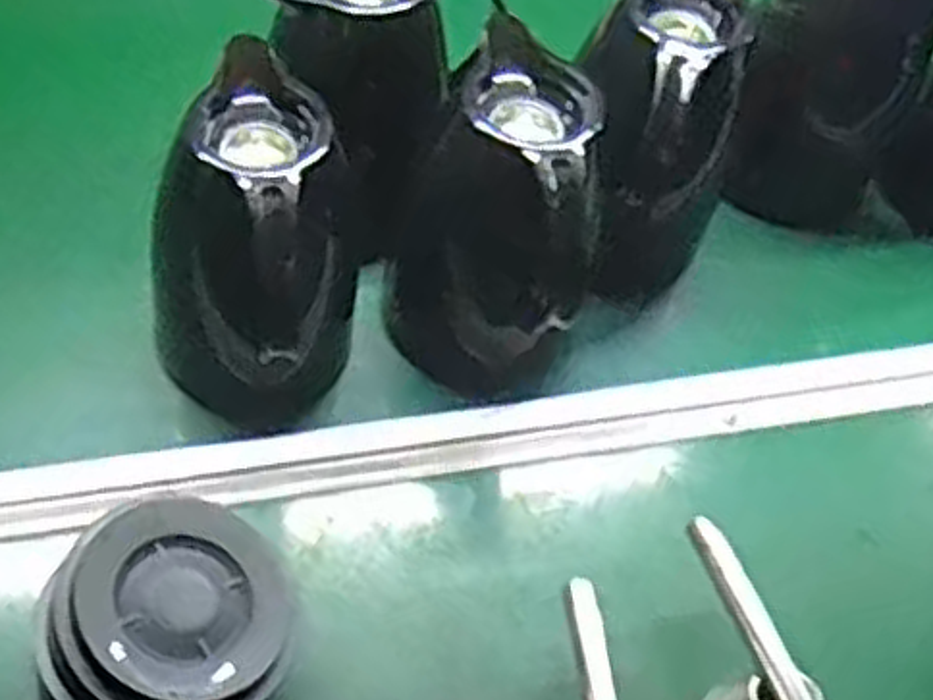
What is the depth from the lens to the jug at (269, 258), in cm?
72.4
